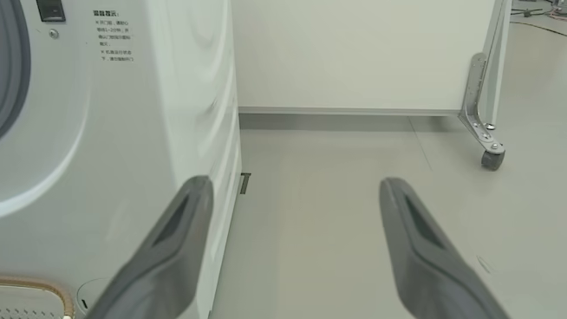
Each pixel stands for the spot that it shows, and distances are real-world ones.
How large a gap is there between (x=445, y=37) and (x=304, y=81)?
0.340 meters

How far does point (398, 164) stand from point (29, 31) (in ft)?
2.662

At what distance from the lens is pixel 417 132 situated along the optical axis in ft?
3.751

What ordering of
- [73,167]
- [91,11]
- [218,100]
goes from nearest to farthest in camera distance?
[91,11] < [73,167] < [218,100]

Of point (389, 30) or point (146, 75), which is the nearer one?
point (146, 75)

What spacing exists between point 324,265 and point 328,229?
0.305 ft

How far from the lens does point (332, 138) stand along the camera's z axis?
3.641 ft

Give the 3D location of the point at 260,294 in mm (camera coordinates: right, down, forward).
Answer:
(-37, 214, 682)

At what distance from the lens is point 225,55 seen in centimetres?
70.2

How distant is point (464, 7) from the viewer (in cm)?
95.0

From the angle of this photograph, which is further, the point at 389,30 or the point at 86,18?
the point at 389,30

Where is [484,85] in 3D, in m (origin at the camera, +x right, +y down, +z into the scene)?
(0.500, -0.186, 1.061)

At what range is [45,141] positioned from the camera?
43.7 cm

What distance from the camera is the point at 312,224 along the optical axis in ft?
2.706

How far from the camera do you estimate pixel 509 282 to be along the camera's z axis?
2.305ft

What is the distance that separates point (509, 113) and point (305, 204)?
29.34 inches

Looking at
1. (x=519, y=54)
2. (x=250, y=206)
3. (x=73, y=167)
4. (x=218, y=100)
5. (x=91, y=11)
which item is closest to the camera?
(x=91, y=11)

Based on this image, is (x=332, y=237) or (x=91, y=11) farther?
(x=332, y=237)

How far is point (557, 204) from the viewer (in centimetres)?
87.4

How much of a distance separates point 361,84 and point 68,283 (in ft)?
2.496

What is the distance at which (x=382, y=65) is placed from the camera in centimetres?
101.2

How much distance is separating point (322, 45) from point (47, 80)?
68.7 centimetres

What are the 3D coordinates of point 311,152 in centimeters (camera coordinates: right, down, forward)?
(6.8, -1.9, 105.5)
